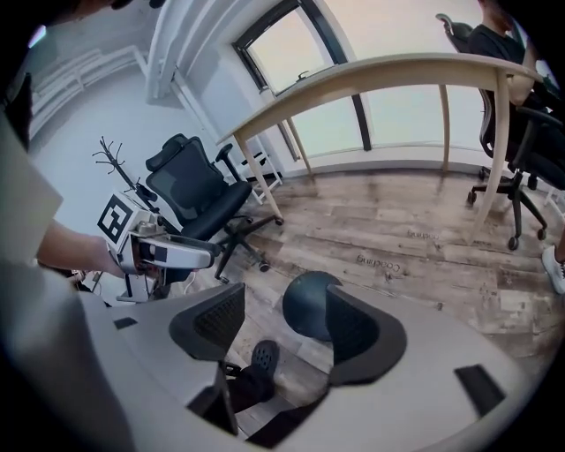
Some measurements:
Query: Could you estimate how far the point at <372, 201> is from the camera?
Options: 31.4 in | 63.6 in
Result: 31.4 in
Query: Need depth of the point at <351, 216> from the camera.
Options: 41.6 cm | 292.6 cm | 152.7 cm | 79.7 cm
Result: 79.7 cm
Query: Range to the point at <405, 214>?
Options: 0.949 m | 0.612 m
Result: 0.612 m
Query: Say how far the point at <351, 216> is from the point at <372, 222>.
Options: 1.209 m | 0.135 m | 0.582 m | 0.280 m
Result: 0.135 m
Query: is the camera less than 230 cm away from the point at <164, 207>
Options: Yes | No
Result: Yes
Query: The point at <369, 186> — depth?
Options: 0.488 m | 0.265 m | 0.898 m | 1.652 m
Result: 0.898 m
